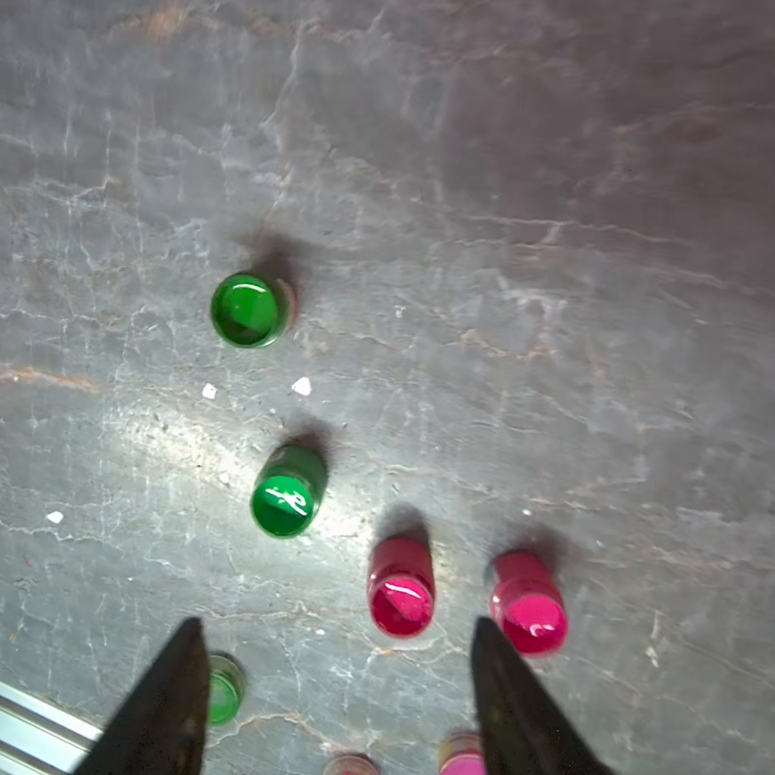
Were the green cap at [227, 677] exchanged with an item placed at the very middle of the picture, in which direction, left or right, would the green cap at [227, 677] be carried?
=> Right.
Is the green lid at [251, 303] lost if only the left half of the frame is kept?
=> No.
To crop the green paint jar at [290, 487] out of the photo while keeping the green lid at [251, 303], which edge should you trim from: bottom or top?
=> Bottom.
